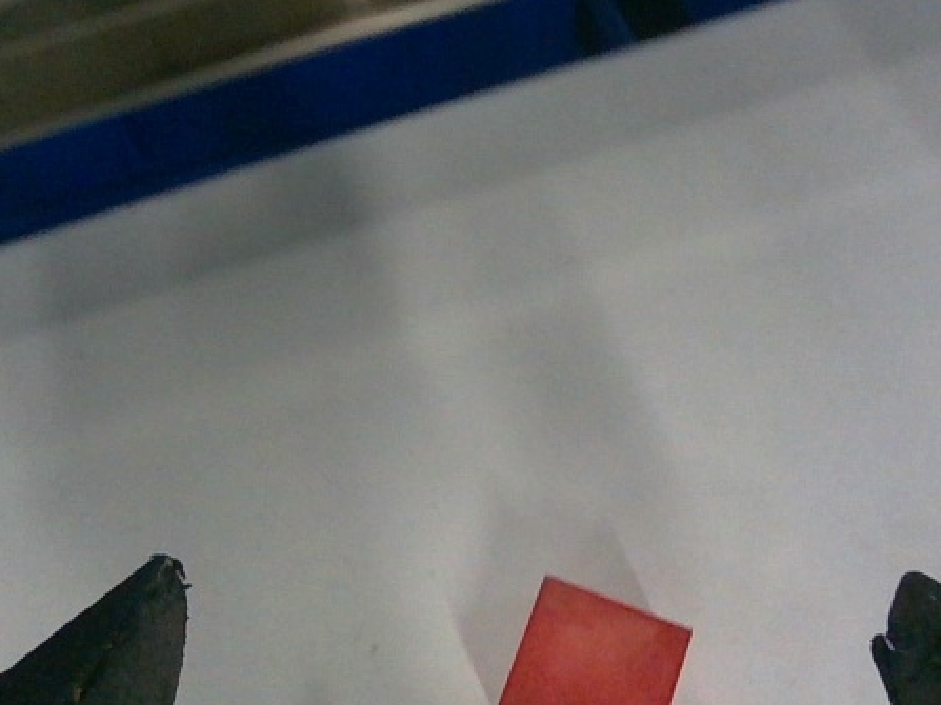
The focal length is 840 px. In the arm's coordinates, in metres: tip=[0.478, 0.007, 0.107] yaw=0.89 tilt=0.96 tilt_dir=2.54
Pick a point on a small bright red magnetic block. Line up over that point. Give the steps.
Small bright red magnetic block: pixel (592, 680)
Where the gripper would land: (544, 679)
Gap right in the picture ≈ 0.010 m
Gap up in the picture ≈ 0.000 m
Picture right, in the arm's axes = (cos(yaw), sin(yaw)) = (cos(0.89), sin(0.89)) = (0.629, 0.777)
Picture up, in the arm's axes = (-sin(yaw), cos(yaw)) = (-0.777, 0.629)
Move = gap right × picture right + gap up × picture up = 0.010 × (0.629, 0.777) + 0.000 × (-0.777, 0.629) = (0.006, 0.008) m
Target = tip + move = (0.478, 0.007) + (0.006, 0.008) = (0.484, 0.015) m
Length of the move = √(0.006² + 0.008²) = 0.010 m
Lined up before the move (within 0.02 m)? 0.010 < 0.02, so yes
